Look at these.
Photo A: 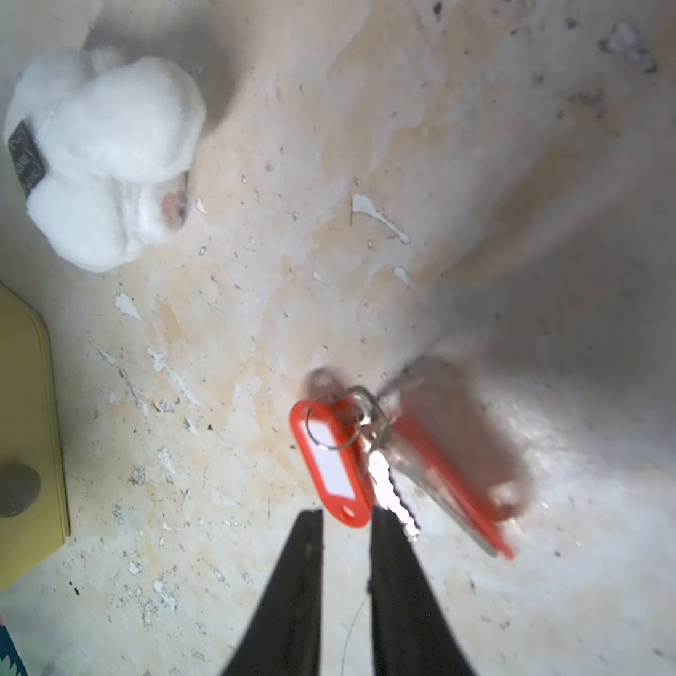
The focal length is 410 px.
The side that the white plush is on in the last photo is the left.
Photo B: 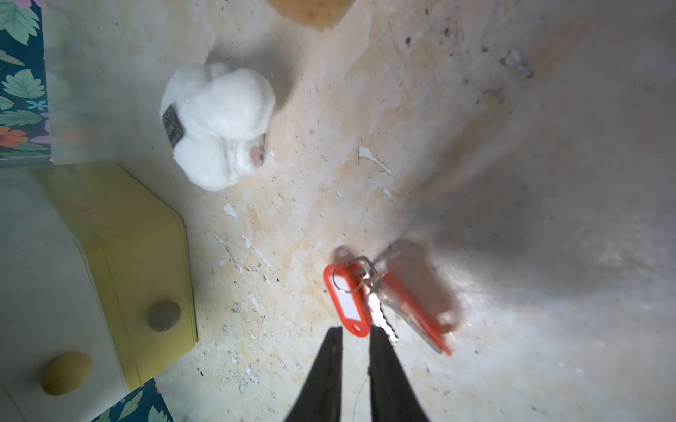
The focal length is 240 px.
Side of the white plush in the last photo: left.
